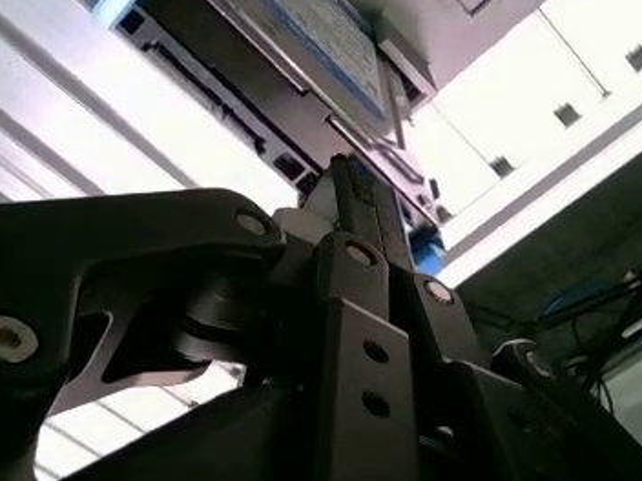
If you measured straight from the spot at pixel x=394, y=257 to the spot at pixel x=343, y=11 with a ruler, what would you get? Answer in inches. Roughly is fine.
7 inches.
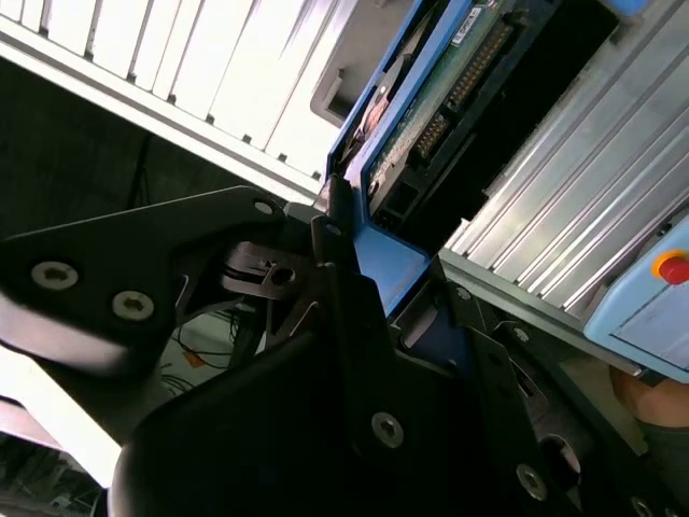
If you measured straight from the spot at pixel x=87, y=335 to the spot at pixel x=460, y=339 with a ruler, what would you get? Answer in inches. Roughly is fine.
3 inches.
